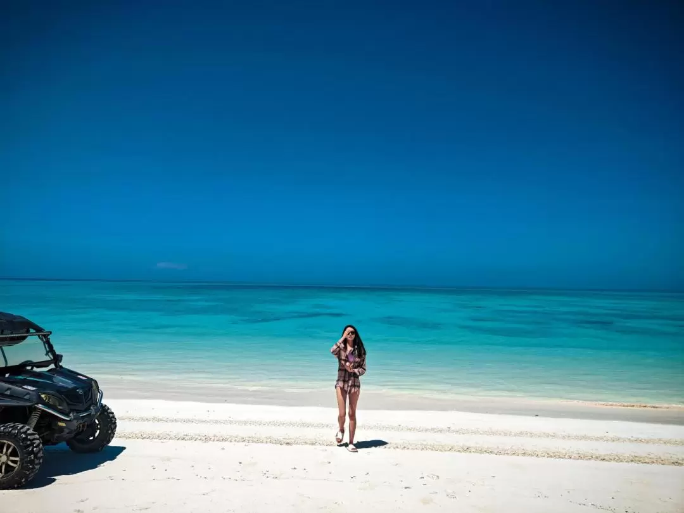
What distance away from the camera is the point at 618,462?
6730mm

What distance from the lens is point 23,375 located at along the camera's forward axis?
5.60 m

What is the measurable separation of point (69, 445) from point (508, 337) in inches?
1054

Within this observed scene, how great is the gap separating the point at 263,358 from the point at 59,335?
12836 mm

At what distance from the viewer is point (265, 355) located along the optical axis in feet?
65.4

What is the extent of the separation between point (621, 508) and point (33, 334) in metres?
7.40

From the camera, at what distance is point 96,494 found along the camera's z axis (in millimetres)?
5117

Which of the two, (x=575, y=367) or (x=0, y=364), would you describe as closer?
(x=0, y=364)

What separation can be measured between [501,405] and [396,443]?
537cm

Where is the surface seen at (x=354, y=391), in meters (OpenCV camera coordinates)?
(0.18, 2.00, 6.88)

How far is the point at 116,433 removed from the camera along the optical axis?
761cm

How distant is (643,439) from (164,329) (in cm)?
2686

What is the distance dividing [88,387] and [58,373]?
421 mm

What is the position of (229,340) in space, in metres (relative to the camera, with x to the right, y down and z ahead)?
(-5.97, 4.45, 24.62)

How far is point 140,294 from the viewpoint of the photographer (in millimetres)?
78312

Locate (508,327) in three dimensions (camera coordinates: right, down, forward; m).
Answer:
(12.44, 5.33, 34.72)

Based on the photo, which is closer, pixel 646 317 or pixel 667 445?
pixel 667 445

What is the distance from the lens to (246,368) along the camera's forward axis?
54.9 ft

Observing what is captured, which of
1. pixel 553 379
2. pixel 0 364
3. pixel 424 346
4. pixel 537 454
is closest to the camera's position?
pixel 0 364

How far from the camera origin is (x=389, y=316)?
4300cm

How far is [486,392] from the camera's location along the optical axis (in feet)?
45.1

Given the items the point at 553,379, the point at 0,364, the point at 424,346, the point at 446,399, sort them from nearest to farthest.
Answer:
the point at 0,364 < the point at 446,399 < the point at 553,379 < the point at 424,346

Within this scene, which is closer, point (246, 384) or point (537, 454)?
point (537, 454)
